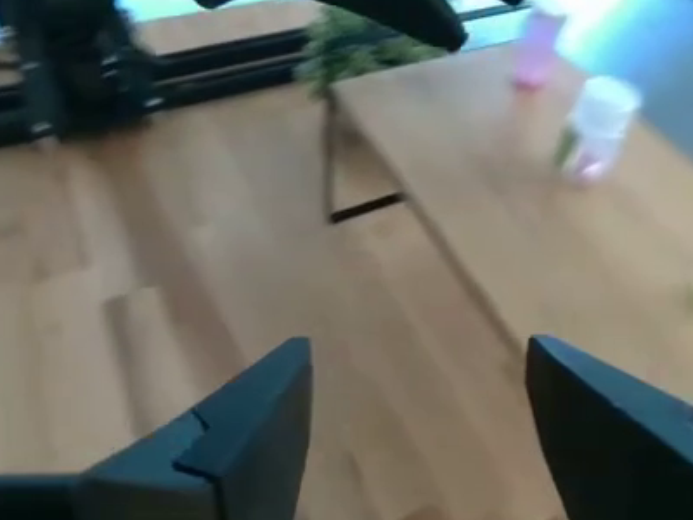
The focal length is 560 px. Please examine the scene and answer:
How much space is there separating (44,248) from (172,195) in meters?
0.116

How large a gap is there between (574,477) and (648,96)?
237.3 centimetres

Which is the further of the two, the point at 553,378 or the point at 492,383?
the point at 492,383

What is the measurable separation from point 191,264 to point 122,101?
20.8 centimetres

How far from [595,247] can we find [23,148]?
0.528 meters

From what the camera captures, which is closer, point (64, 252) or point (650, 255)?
point (650, 255)

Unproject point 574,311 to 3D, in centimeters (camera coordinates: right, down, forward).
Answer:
(12.2, 2.7, 29.2)

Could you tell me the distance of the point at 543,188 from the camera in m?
0.347

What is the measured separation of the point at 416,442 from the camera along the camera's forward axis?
0.394m

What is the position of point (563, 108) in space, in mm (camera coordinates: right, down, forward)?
(158, -110, 397)

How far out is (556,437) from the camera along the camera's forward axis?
3.56 inches

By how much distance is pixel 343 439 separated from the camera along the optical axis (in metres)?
0.393

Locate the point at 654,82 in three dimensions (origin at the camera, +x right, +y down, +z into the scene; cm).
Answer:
(120.6, -69.6, 212.8)

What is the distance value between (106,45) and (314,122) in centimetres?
21.3

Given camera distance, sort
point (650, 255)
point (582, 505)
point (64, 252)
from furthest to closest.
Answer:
1. point (64, 252)
2. point (650, 255)
3. point (582, 505)

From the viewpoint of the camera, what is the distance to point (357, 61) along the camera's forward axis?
1.600 ft

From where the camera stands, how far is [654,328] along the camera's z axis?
28.7 cm

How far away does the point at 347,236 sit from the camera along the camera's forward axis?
1.667ft

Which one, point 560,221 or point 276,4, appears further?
point 276,4

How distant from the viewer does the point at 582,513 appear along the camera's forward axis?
8.2 centimetres

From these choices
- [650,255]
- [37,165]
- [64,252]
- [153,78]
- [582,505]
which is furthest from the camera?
[153,78]

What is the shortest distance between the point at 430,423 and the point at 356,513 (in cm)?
8.2

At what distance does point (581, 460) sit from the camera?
82 mm
